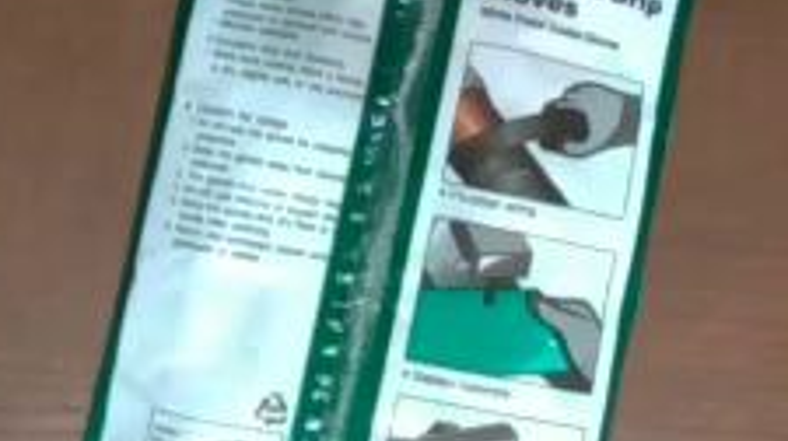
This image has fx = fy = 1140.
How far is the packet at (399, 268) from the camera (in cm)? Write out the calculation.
Real size: about 14.0 cm
Endpoints: (137, 217), (635, 314)
Size in pixels = sqrt((635 - 137)^2 + (314 - 217)^2) = 507 px
Distance = focal length * real size / size in pixels = 1140 * 14.0 / 507 = 31.5 cm
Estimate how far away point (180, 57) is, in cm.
31.2
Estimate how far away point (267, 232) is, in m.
0.309
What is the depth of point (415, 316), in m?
0.311
